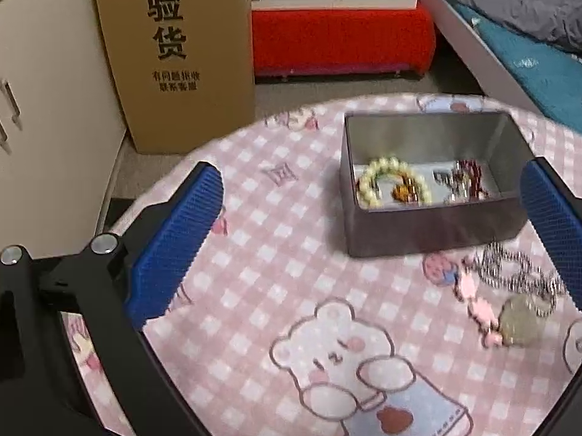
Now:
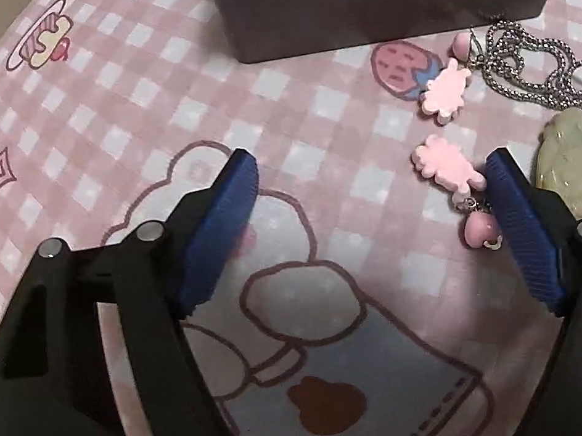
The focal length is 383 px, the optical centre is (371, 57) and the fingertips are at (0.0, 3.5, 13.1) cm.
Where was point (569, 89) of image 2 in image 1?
[525, 282]
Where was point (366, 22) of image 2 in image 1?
[423, 245]
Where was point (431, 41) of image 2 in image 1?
[453, 255]
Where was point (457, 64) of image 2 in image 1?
[466, 268]
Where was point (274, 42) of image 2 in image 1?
[375, 252]
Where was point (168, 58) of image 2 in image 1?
[306, 248]
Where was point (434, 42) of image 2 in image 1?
[455, 255]
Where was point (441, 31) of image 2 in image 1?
[459, 247]
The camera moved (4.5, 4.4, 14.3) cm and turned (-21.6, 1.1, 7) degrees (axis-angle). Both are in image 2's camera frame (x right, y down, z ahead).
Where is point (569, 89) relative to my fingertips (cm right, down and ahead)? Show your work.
Match in image 1: (525, 282)
Lens distortion: too large to triangulate
Estimated depth ≈ 14.3 cm
Right of the camera ≈ 8.2 cm
Down from the camera ≈ 1.3 cm
From the fingertips = (right, down, depth) - fingertips = (8.2, 1.3, 14.3) - (0.0, 3.5, 13.1) = (8.2, -2.2, 1.2) cm
Between the fingers? no
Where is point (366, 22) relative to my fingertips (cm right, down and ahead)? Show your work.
Match in image 1: (423, 245)
Lens distortion: too large to triangulate
Estimated depth ≈ 14.5 cm
Right of the camera = (x - centre x) × depth / focal length = (366 - 371) × 14.5 / 383 = -0.2 cm
Down from the camera = (y - centre y) × depth / focal length = (22 - 57) × 14.5 / 383 = -1.3 cm
From the fingertips = (right, down, depth) - fingertips = (-0.2, -1.3, 14.5) - (0.0, 3.5, 13.1) = (-0.2, -4.8, 1.4) cm
Between the fingers? no
